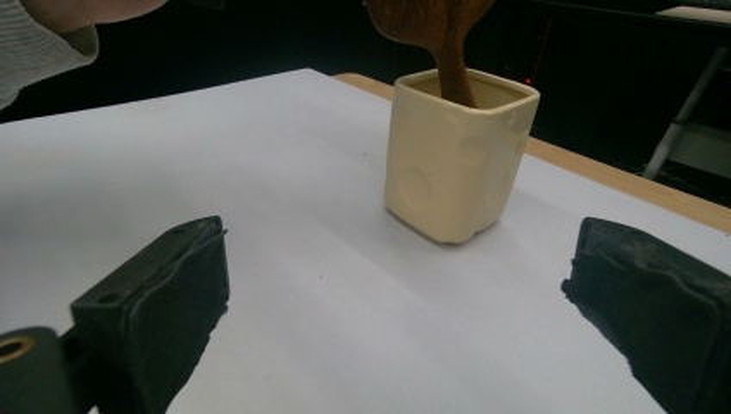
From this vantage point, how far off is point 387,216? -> 31.3 centimetres.
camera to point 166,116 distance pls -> 45.3 centimetres.
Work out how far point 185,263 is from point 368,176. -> 30.2 centimetres.
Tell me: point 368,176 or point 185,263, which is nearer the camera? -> Point 185,263.
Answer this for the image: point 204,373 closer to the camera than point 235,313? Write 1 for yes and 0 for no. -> 1
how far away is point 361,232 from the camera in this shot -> 29.4 centimetres.
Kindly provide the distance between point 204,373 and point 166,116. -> 36.2 centimetres.
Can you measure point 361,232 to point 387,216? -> 3.1 centimetres.
